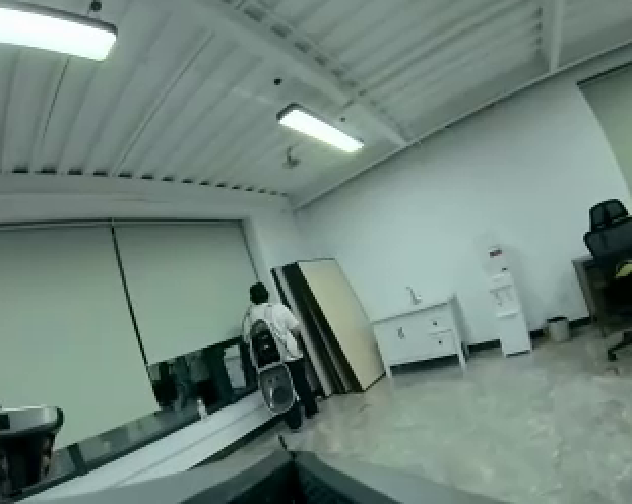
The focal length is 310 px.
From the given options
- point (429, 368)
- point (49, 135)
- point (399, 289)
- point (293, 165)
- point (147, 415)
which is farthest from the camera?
point (399, 289)

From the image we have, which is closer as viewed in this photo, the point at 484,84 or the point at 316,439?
the point at 316,439

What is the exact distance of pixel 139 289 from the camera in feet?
9.28

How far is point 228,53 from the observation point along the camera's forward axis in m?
1.98

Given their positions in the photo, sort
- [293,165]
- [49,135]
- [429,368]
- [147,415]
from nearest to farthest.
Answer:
[49,135] < [147,415] < [293,165] < [429,368]

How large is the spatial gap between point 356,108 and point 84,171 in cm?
258.0

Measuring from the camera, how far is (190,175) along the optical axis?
3.33m

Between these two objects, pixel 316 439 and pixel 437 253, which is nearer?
pixel 316 439

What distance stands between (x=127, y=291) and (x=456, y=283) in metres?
3.80

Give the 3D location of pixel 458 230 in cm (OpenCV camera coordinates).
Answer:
(177.9, -29.9, 373.3)

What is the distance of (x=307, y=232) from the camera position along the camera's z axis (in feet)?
16.41

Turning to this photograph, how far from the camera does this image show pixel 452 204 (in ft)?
12.39

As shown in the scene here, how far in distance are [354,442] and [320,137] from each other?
2.66 meters

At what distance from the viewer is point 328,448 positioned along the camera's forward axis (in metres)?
2.25

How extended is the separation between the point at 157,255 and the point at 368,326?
296.9 centimetres

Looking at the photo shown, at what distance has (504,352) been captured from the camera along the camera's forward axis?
3.02 m

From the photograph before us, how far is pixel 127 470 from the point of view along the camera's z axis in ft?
6.46

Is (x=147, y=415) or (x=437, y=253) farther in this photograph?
(x=437, y=253)

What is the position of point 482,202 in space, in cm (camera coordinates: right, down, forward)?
(201.9, -64.5, 356.2)

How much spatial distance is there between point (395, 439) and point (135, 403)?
2.33 metres

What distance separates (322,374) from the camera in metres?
3.78

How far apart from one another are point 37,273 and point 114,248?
2.605 ft

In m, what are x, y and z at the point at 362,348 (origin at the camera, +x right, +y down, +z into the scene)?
(0.630, 1.266, 3.919)
